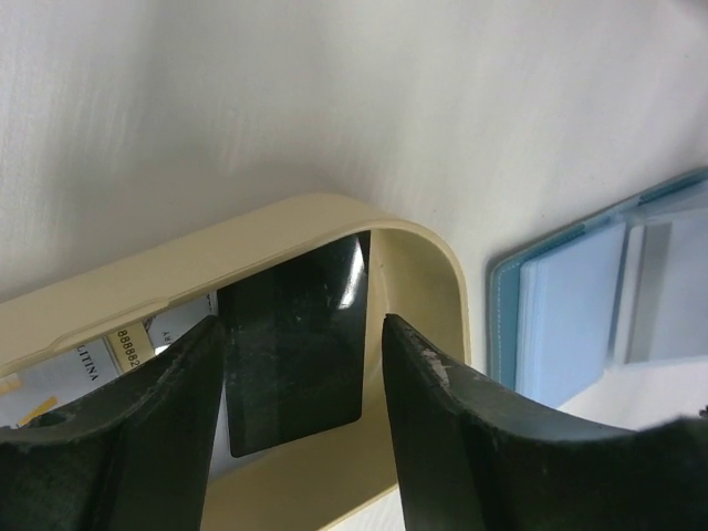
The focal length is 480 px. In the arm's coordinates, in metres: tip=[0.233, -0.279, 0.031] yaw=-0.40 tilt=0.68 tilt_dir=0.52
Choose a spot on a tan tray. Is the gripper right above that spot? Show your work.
Tan tray: pixel (165, 267)
Spot straight below the gripper: (287, 312)
Error right in the picture: about -0.039 m
Error up in the picture: about 0.026 m
Picture right, in the arm's axes = (cos(yaw), sin(yaw)) = (cos(-0.40), sin(-0.40)) = (0.921, -0.389)
Picture up, in the arm's axes = (-sin(yaw), cos(yaw)) = (0.389, 0.921)
Move = error right * picture right + error up * picture up = -0.039 * (0.921, -0.389) + 0.026 * (0.389, 0.921) = (-0.026, 0.039) m
New position = tip + move = (0.233, -0.279) + (-0.026, 0.039) = (0.207, -0.240) m
Distance to move = sqrt((-0.026)^2 + 0.039^2) = 0.047 m
Lined up (within 0.02 m)? 0.047 >= 0.02, so no
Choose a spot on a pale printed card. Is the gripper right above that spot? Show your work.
Pale printed card: pixel (108, 349)
Spot straight below the gripper: (287, 312)
Error right in the picture: about -0.056 m
Error up in the picture: about -0.001 m
Picture right, in the arm's axes = (cos(yaw), sin(yaw)) = (cos(-0.40), sin(-0.40)) = (0.921, -0.389)
Picture up, in the arm's axes = (-sin(yaw), cos(yaw)) = (0.389, 0.921)
Move = error right * picture right + error up * picture up = -0.056 * (0.921, -0.389) + (-0.001) * (0.389, 0.921) = (-0.052, 0.021) m
New position = tip + move = (0.233, -0.279) + (-0.052, 0.021) = (0.181, -0.258) m
Distance to move = sqrt((-0.052)^2 + 0.021^2) = 0.056 m
Lined up (within 0.02 m)? 0.056 >= 0.02, so no
